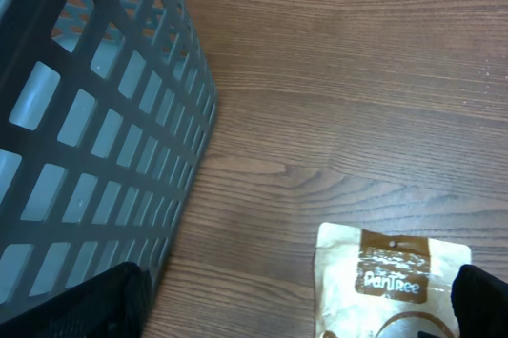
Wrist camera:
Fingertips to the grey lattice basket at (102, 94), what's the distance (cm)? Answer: 14 centimetres
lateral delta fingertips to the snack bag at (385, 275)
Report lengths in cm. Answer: Right: 10 centimetres
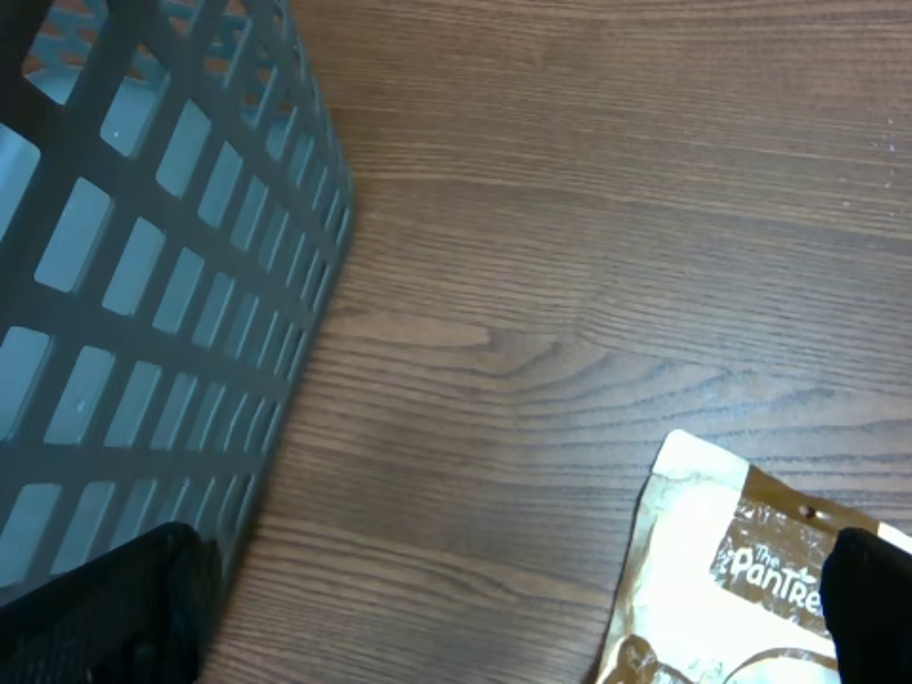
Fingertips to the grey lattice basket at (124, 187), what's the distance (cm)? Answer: 14 centimetres
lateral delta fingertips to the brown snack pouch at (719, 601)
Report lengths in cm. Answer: Right: 11 centimetres
